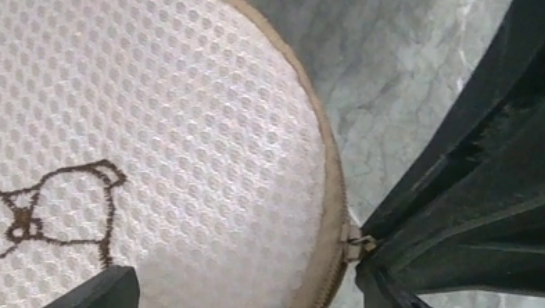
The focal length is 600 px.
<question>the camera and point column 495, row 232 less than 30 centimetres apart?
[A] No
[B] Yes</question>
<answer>[B] Yes</answer>
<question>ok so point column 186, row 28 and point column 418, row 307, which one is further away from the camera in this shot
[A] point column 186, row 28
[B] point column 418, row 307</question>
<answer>[A] point column 186, row 28</answer>
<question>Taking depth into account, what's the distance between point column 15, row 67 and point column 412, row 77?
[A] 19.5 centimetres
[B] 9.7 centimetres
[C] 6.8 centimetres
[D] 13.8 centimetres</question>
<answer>[A] 19.5 centimetres</answer>
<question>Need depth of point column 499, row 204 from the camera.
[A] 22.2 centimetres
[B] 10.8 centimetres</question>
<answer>[B] 10.8 centimetres</answer>
